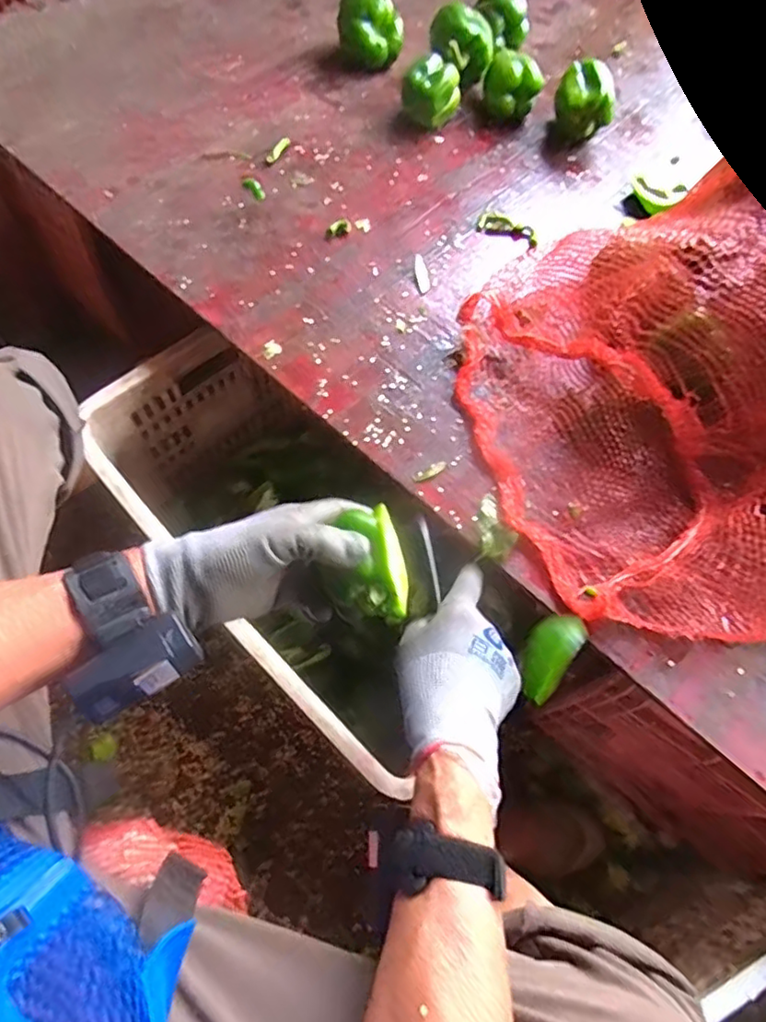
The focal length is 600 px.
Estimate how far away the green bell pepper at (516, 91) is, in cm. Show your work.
Edges: (527, 54), (494, 121)
Physical size ≈ 9.5 cm
Size in the image = √((527 − 494)² + (121 − 54)²) = 75 px
Distance from the camera = focal length × physical size / size in the image = 600 × 9.5 / 75 = 76.0 cm
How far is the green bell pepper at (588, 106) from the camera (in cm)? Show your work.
Edges: (584, 58), (584, 141)
Physical size ≈ 10.3 cm
Size in the image = 141 − 58 = 83 px
Distance from the camera = focal length × physical size / size in the image = 600 × 10.3 / 83 = 74.5 cm
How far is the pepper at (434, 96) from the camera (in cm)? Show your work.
Edges: (431, 53), (431, 131)
Physical size ≈ 9.8 cm
Size in the image = 131 − 53 = 78 px
Distance from the camera = focal length × physical size / size in the image = 600 × 9.8 / 78 = 75.4 cm
